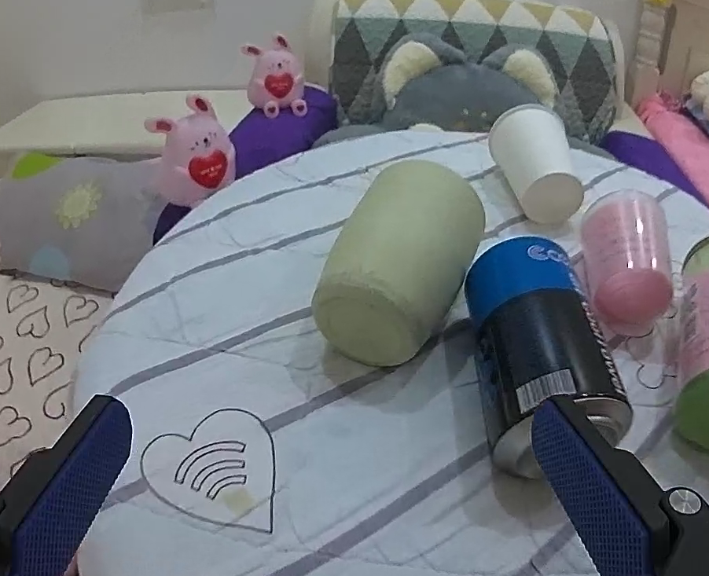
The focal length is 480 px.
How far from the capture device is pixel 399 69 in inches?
35.94

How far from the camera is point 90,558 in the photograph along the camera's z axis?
17.0 cm

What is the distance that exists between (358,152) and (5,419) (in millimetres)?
744

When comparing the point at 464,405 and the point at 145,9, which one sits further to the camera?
the point at 145,9

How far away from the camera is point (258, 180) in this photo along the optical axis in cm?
40.4

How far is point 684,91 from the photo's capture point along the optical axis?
101.4 centimetres

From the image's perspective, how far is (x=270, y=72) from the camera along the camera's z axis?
84.8cm

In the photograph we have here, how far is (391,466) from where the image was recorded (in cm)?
21.0

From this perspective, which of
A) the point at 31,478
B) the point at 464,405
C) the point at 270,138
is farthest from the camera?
the point at 270,138

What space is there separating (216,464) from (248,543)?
0.139ft

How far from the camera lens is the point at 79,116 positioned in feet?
4.010

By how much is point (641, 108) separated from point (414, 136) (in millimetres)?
932

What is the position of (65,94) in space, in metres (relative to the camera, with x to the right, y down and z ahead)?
(-1.014, -0.672, 1.385)

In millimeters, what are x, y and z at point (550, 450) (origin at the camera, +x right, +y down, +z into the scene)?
(46, 38, 102)

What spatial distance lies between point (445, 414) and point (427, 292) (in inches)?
2.41

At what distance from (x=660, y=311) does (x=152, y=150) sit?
107.9cm

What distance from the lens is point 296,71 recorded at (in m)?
0.876

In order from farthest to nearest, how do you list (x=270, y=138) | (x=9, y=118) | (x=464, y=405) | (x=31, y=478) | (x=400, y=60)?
(x=9, y=118), (x=400, y=60), (x=270, y=138), (x=464, y=405), (x=31, y=478)

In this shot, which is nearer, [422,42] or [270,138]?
[270,138]

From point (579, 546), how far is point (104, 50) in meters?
1.656

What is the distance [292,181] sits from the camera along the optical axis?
1.314 ft

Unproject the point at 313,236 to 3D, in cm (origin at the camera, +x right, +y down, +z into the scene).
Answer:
(-2.9, -3.7, 34.3)

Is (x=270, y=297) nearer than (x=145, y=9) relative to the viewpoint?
Yes
